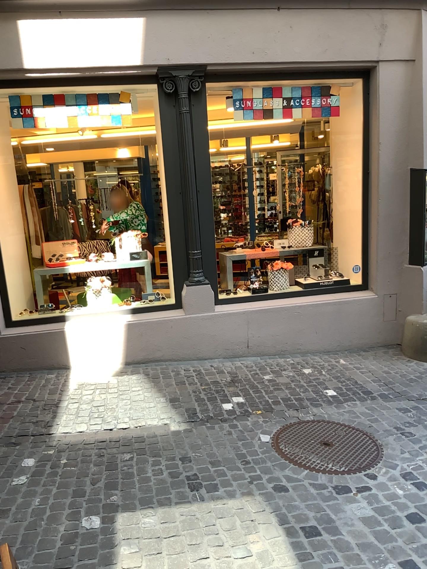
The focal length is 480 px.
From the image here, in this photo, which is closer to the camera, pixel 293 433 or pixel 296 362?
pixel 293 433

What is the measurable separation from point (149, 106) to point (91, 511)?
139 inches

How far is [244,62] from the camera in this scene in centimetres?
430

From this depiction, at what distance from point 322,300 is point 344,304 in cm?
24

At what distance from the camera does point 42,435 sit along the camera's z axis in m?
3.34

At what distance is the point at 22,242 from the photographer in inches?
192

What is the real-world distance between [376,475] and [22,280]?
3.81 metres

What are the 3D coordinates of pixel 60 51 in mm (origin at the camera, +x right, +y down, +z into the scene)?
(-1306, -1961, 4023)

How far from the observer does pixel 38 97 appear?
4262mm

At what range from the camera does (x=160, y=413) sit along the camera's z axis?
12.1ft

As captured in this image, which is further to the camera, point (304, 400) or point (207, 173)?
point (207, 173)

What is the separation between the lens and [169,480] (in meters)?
2.78

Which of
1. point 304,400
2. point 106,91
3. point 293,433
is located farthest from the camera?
point 106,91

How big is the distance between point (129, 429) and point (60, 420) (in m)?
0.56

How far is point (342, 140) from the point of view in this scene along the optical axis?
4.88 metres

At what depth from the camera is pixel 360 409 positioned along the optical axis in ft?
12.2

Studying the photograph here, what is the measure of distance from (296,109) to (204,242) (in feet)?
5.27

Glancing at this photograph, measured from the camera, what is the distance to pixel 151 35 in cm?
414

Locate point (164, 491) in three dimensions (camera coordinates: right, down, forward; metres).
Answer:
(-0.28, 1.17, 2.67)

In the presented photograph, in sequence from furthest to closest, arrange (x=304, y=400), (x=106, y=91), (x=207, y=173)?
1. (x=207, y=173)
2. (x=106, y=91)
3. (x=304, y=400)

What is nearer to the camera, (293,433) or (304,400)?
(293,433)

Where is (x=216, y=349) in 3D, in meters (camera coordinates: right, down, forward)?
(0.01, 0.68, 4.85)

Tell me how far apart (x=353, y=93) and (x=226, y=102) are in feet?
4.10
